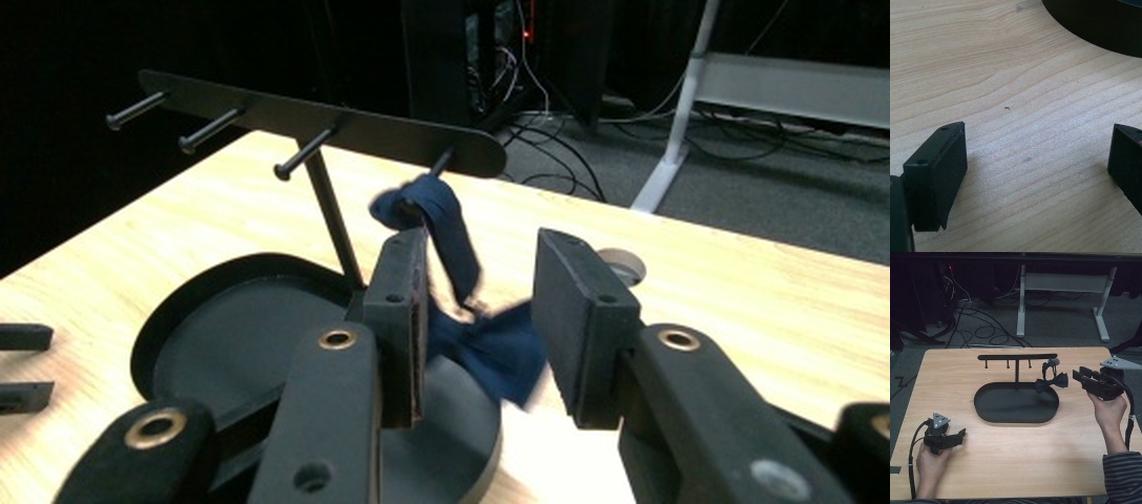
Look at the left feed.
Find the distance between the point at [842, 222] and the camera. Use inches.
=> 51.3 inches
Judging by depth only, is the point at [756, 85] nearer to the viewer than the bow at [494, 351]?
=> nope
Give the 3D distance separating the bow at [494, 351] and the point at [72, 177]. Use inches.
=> 41.3 inches
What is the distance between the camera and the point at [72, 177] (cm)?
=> 90.9 centimetres
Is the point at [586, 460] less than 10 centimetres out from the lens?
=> nope
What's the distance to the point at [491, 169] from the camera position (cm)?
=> 20.2 centimetres
